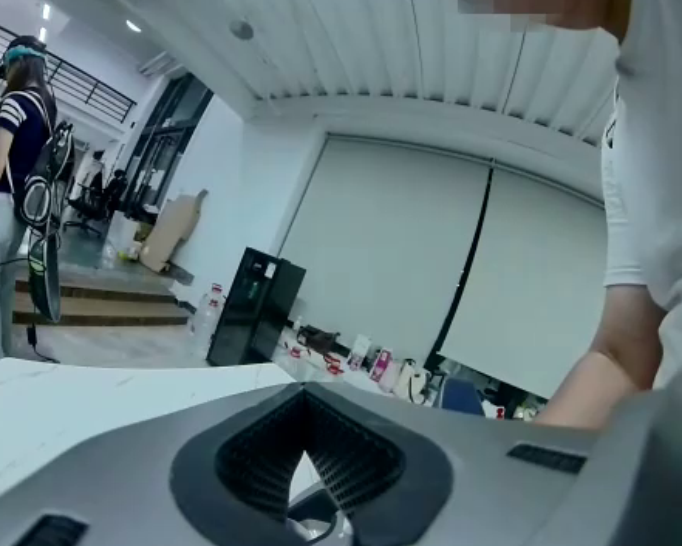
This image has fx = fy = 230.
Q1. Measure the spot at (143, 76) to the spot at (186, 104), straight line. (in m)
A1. They're about 2.97 m apart.

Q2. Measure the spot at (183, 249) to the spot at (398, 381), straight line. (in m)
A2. They're about 2.97 m apart.

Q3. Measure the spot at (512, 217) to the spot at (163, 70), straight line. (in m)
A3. They're about 8.65 m apart.

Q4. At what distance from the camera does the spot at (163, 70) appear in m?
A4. Close to 4.16 m.

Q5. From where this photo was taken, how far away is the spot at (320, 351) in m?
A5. I'd say 2.14 m.

